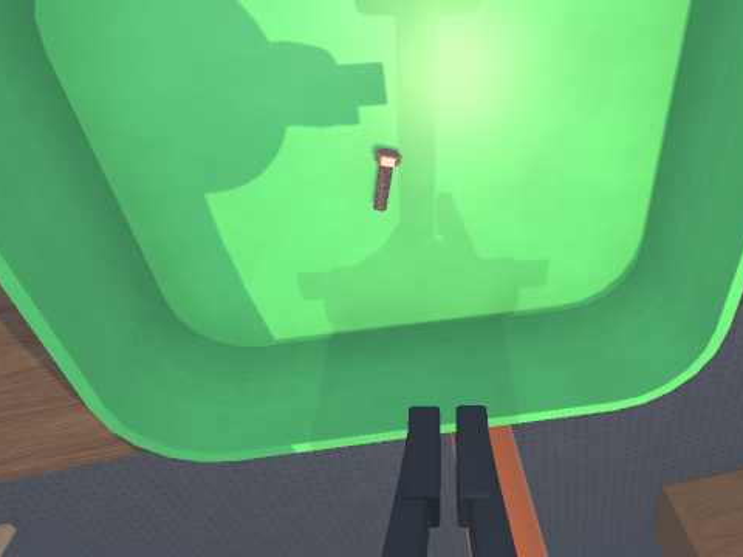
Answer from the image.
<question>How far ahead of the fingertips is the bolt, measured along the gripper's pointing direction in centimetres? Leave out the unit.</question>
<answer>16.4</answer>
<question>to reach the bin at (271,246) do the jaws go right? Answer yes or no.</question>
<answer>No</answer>
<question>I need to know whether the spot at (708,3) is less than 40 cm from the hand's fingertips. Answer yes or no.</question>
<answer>Yes</answer>
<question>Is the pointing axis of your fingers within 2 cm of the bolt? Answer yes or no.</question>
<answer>No</answer>
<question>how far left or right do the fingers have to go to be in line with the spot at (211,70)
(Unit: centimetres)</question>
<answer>left by 11.2</answer>
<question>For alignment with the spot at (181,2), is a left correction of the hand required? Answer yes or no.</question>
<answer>Yes</answer>
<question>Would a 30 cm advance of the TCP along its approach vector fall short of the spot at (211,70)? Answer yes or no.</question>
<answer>No</answer>
